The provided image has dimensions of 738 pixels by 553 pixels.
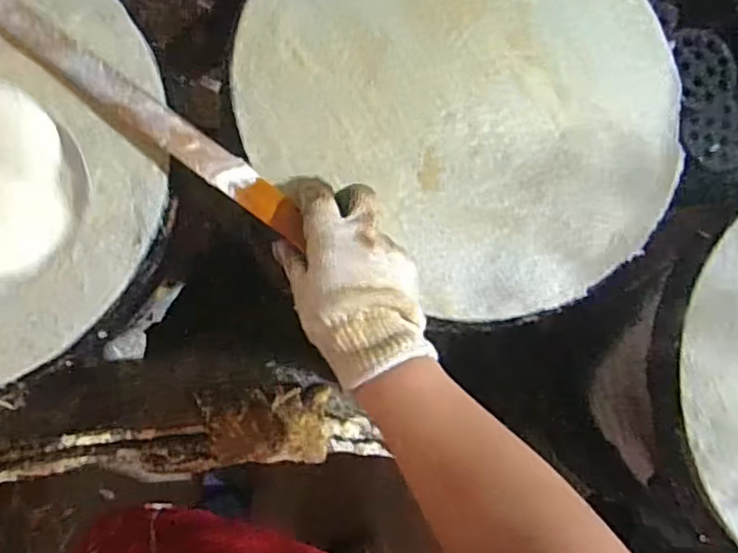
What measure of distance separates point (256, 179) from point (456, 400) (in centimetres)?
21.4

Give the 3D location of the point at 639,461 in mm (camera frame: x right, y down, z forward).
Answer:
(257, 178, 630)

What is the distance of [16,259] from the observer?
278mm

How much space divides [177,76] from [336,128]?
0.75 meters

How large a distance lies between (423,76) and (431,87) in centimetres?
1.2

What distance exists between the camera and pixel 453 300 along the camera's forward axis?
503 mm

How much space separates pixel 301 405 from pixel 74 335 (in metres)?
0.21

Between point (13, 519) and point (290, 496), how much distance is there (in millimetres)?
561

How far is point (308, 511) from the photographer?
4.130 feet

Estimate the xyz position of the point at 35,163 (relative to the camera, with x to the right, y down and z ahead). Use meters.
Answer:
(-0.160, -0.054, 0.274)

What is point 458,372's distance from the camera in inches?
36.31

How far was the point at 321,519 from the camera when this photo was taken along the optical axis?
125.4 centimetres

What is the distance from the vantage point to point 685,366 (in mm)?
554

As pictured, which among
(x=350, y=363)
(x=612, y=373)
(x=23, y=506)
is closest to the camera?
(x=350, y=363)

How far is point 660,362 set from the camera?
0.57 metres

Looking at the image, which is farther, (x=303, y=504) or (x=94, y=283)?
(x=303, y=504)

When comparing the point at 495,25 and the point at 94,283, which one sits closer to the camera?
the point at 94,283

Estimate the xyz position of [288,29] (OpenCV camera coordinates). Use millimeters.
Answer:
(-68, -205, 492)

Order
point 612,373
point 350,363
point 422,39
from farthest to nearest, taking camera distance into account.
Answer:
point 612,373
point 422,39
point 350,363

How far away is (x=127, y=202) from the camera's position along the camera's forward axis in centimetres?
45.7

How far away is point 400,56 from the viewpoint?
505mm

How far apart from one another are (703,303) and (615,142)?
157 millimetres

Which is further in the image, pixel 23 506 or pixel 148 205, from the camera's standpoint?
pixel 23 506
